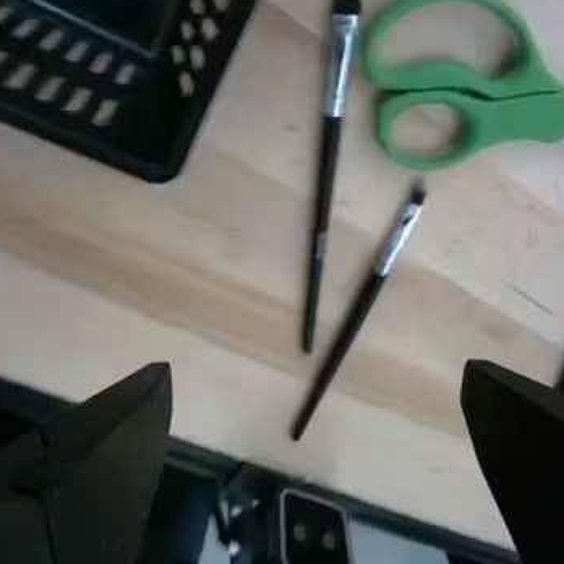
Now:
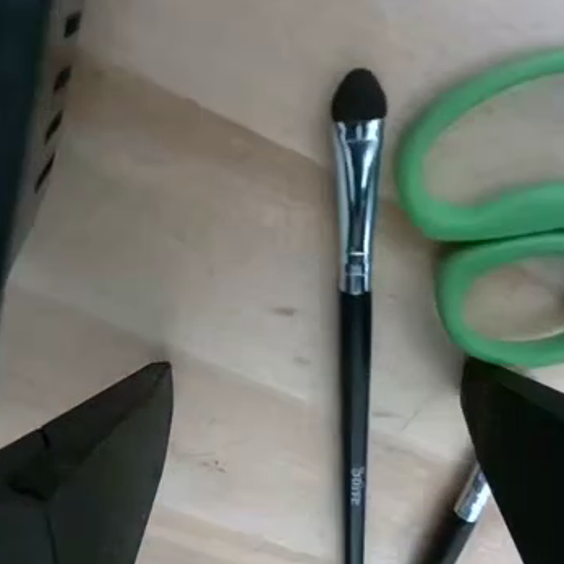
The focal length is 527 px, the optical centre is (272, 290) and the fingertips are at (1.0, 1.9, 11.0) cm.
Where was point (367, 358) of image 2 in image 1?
[335, 161]
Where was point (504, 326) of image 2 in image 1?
[411, 147]
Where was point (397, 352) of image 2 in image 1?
[353, 160]
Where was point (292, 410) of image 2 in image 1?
[287, 194]
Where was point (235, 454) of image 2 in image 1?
[249, 224]
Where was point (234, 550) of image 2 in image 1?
[239, 295]
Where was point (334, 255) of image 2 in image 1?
[323, 93]
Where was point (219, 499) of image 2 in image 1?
[236, 257]
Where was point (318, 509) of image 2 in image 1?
[295, 265]
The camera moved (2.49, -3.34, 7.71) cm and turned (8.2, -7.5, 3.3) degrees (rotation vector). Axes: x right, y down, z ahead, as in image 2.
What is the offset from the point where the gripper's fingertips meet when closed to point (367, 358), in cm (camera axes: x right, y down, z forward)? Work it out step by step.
Same point in image 1: (335, 161)
Lens distortion: small
With the camera's turn undone = (335, 161) rotated by (-8.2, 7.5, -3.3) degrees = (399, 231)
Parallax in y = 231 − 358 = -127 px
Pixels from centre = 231 − 290 = -59 px
Depth = (focal length × move down − pixels from centre × move ahead) ÷ parallax = (527 × (-3.34) − (-59) × 7.71) ÷ (-127) = (-1760.18 − (-454.89)) ÷ (-127) = -1305.29 ÷ (-127) = 10.3 cm
Right of the camera = (x − centre x) × depth ÷ focal length = (367 − 272) × 10.3 ÷ 527 = 1.9 cm
Down from the camera = (y − centre y) × depth ÷ focal length = (358 − 290) × 10.3 ÷ 527 = 1.3 cm
Offset = (right, down, depth) − fingertips = (1.9, 1.3, 10.3) − (1.0, 1.9, 11.0) = (0.9, -0.6, -0.7) cm
Is that point where the fingertips would close? yes
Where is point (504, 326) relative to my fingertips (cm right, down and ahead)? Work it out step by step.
Same point in image 1: (411, 147)
Lens distortion: small
With the camera's turn undone = (411, 147) rotated by (-8.2, 7.5, -3.3) degrees = (476, 211)
Parallax in y = 211 − 326 = -115 px
Pixels from centre = 211 − 290 = -79 px
Depth = (focal length × move down − pixels from centre × move ahead) ÷ parallax = (527 × (-3.34) − (-79) × 7.71) ÷ (-115) = (-1760.18 − (-609.09)) ÷ (-115) = -1151.09 ÷ (-115) = 10.0 cm
Right of the camera = (x − centre x) × depth ÷ focal length = (504 − 272) × 10.0 ÷ 527 = 4.4 cm
Down from the camera = (y − centre y) × depth ÷ focal length = (326 − 290) × 10.0 ÷ 527 = 0.7 cm
Offset = (right, down, depth) − fingertips = (4.4, 0.7, 10.0) − (1.0, 1.9, 11.0) = (3.4, -1.2, -1.0) cm
Is that point where the fingertips would close? maybe
